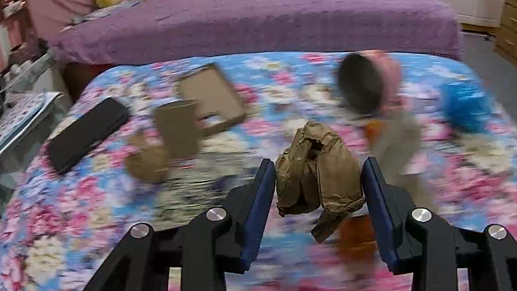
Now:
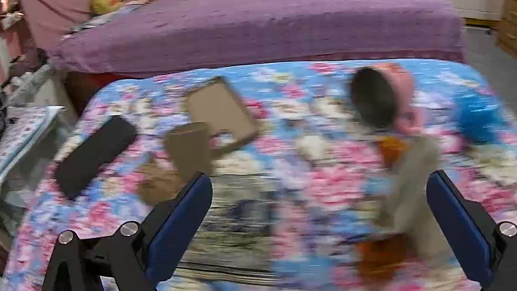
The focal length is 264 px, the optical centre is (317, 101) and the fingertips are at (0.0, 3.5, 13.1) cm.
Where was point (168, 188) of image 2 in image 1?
[154, 162]
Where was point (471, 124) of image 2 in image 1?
[458, 112]
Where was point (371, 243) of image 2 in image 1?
[348, 219]
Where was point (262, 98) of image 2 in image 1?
[253, 84]
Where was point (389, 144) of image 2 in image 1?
[371, 127]
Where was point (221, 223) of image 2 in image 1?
[202, 197]
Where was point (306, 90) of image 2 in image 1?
[296, 77]
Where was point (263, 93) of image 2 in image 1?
[254, 80]
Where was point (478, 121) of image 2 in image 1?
[465, 109]
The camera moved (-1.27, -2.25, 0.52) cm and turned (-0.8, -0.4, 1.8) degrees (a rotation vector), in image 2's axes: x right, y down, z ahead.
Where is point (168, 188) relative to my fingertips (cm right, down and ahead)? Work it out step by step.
In image 1: (154, 162)
Lens distortion: too large to triangulate
Depth by eye ≈ 20.1 cm
Right of the camera ≈ -13.5 cm
Down from the camera ≈ 7.9 cm
From the fingertips = (right, down, depth) - fingertips = (-13.5, 7.9, 20.1) - (0.0, 3.5, 13.1) = (-13.5, 4.4, 7.0) cm
Between the fingers? no
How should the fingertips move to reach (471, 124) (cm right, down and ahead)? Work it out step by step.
In image 1: (458, 112)
Lens distortion: too large to triangulate
Depth by eye ≈ 26.0 cm
Right of the camera ≈ 17.3 cm
Down from the camera ≈ 2.6 cm
From the fingertips = (right, down, depth) - fingertips = (17.3, 2.6, 26.0) - (0.0, 3.5, 13.1) = (17.3, -0.9, 12.9) cm
Between the fingers? no
